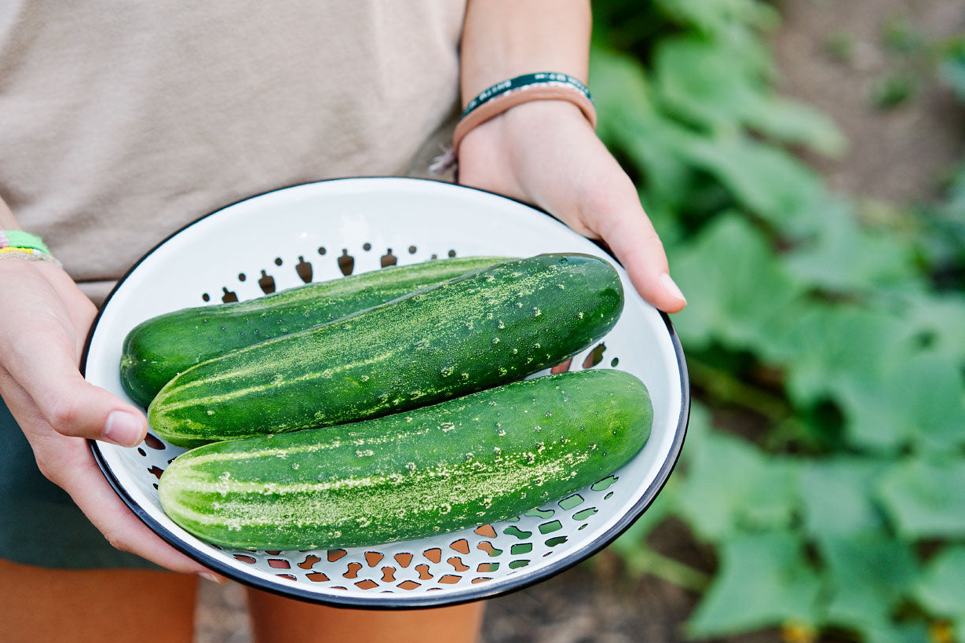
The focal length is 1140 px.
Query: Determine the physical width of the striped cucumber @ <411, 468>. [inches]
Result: 2.0 inches
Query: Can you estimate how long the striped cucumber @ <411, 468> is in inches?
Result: 7.9 inches
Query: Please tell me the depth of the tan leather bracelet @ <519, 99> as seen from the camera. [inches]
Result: 21.3 inches
